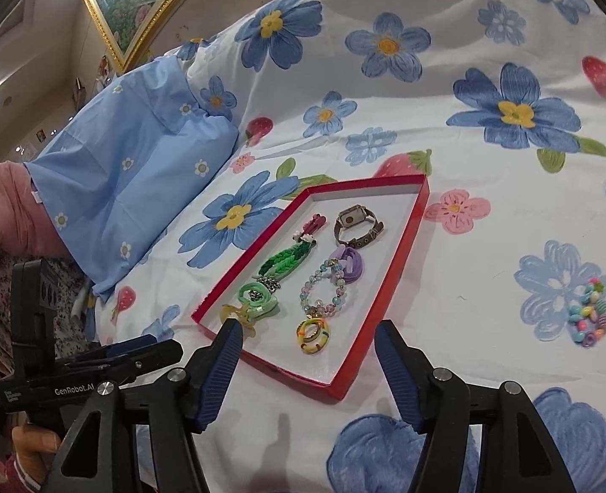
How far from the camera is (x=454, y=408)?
5.5 centimetres

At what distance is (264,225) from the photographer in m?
0.44

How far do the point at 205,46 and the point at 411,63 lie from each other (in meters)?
0.74

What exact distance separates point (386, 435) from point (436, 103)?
0.56 meters

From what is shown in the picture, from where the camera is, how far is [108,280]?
55.5cm

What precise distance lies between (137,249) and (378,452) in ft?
2.23

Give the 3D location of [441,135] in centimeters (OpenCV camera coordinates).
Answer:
(23.8, -19.4, 37.6)

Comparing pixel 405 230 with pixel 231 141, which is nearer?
pixel 405 230

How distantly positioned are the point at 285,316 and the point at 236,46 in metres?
0.73

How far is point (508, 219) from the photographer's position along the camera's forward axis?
218 mm

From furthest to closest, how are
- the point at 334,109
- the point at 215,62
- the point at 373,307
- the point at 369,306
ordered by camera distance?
the point at 215,62, the point at 334,109, the point at 369,306, the point at 373,307

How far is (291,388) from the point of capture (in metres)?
0.19

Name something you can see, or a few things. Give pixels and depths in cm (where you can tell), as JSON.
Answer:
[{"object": "blue pillow", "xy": [131, 176], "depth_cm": 69.0}, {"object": "bead bracelet", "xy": [588, 319]}, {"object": "red tray", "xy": [402, 240], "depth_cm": 23.7}]

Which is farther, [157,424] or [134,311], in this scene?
[134,311]

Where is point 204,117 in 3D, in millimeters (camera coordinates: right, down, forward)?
(-341, -448, 776)

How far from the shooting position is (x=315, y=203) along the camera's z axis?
427mm

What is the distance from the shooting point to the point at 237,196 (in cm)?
58.1

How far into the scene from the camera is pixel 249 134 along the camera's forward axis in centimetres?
74.6
